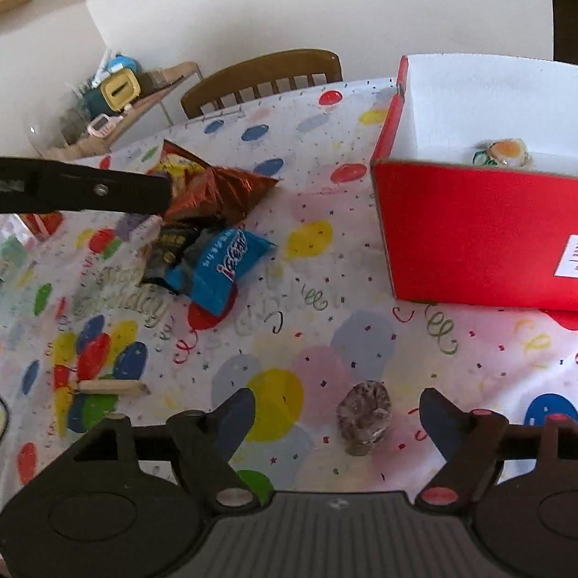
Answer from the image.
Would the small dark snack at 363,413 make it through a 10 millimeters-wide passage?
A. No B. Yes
A
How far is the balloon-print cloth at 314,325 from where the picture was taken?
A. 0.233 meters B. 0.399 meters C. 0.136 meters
A
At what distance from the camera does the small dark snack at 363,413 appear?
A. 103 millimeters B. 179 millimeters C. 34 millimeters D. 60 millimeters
B
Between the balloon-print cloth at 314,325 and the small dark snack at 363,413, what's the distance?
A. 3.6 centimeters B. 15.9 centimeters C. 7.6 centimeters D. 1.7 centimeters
C
